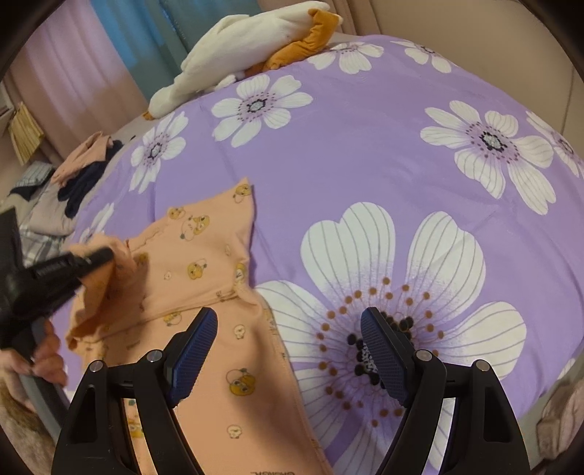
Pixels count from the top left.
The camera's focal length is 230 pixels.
The sheet at column 365, row 154 sits 10.0 inches from the camera.
The sheet at column 365, row 154 lies at a distance from the surface at column 196, row 247 of about 9.2 inches.
The vector from the surface at column 372, row 368 to the surface at column 214, row 221 has a length of 8.9 inches.
The surface at column 167, row 245 is at a depth of 10.6 inches.
The surface at column 196, row 247 sits 9.7 inches from the camera.
Comparing how far the surface at column 372, row 368 and the surface at column 442, row 215 are from the camera, the nearer is the surface at column 372, row 368.
From where the picture was taken, the surface at column 214, row 221 is about 10.1 inches away.
